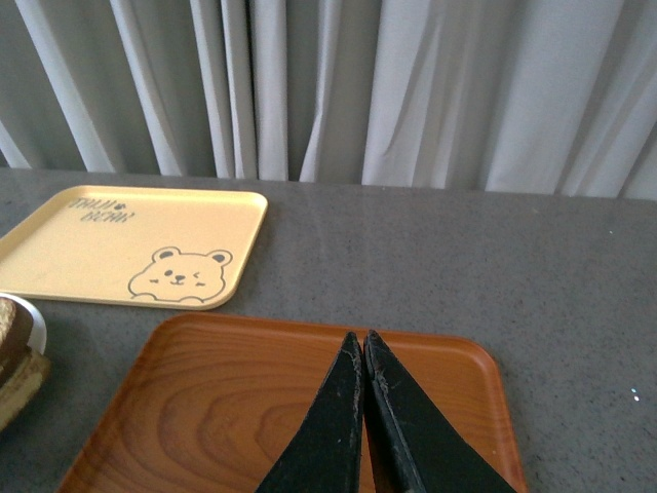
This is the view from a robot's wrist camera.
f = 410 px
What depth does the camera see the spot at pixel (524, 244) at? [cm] The spot at pixel (524, 244) has a depth from the camera of 50.0 cm.
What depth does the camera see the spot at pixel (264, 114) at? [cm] The spot at pixel (264, 114) has a depth from the camera of 57.1 cm.
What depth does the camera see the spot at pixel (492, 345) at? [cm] The spot at pixel (492, 345) has a depth from the camera of 37.5 cm.
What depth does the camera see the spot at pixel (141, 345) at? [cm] The spot at pixel (141, 345) has a depth from the camera of 37.7 cm.
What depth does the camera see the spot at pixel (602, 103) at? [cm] The spot at pixel (602, 103) has a depth from the camera of 49.6 cm.
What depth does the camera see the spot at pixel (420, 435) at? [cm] The spot at pixel (420, 435) has a depth from the camera of 6.6 cm.
